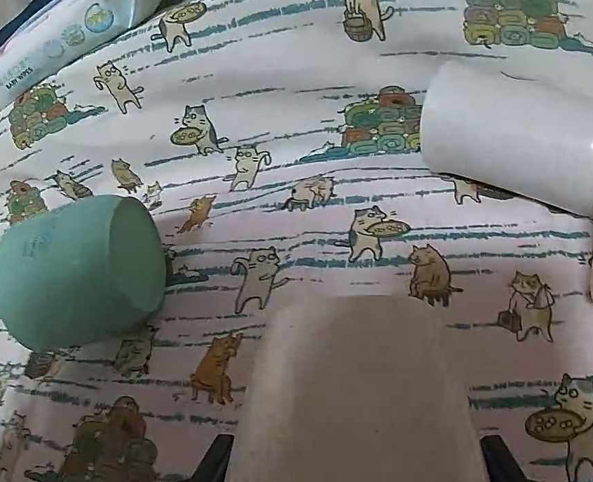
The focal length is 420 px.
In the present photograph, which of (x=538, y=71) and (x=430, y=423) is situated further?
(x=538, y=71)

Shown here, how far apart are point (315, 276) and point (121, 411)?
135 millimetres

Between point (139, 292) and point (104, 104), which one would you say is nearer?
point (139, 292)

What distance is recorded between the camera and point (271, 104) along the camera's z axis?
1.029 ft

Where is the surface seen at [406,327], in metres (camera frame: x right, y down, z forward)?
(0.027, 0.021, 0.100)

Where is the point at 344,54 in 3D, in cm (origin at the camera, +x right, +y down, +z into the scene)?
(2.9, -13.2, 27.6)

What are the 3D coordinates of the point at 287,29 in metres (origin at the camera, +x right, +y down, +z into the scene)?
(-0.011, -0.148, 0.269)

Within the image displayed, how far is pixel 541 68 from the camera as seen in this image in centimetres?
24.6

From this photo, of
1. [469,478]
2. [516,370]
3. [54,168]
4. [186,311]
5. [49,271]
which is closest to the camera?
[469,478]

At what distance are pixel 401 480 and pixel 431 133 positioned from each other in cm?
21.0

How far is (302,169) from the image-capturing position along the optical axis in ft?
1.09

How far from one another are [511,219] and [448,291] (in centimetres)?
7.1

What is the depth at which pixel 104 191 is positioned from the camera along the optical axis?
392 millimetres

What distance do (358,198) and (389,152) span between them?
0.06 meters

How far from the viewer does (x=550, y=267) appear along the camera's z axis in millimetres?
201

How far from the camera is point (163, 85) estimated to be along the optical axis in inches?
11.97

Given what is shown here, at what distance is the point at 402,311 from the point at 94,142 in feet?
1.11

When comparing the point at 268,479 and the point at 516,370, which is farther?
the point at 516,370

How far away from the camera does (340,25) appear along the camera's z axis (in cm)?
26.1

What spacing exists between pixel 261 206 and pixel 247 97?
0.284 ft

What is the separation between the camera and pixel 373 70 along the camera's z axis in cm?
28.1

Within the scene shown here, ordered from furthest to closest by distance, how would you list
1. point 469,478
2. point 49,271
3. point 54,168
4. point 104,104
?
point 54,168, point 104,104, point 49,271, point 469,478

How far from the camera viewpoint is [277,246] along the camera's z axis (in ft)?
0.89
